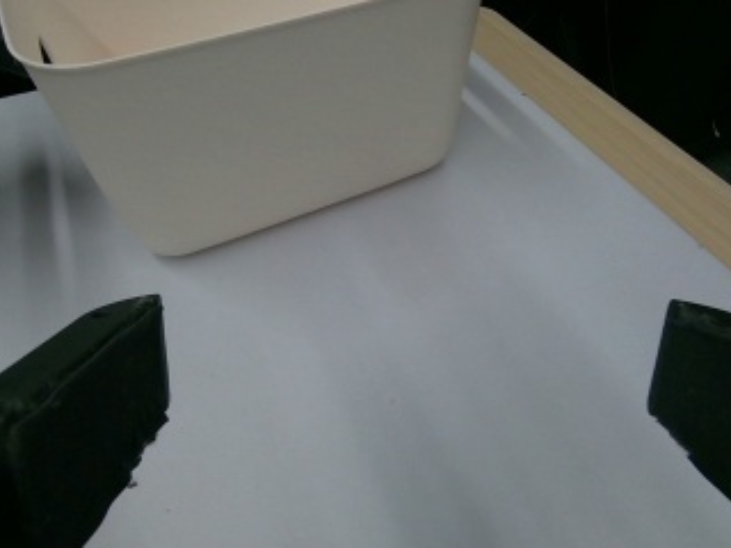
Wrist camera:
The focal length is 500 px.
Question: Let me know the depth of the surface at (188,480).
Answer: 249mm

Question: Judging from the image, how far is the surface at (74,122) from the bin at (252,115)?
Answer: 86mm

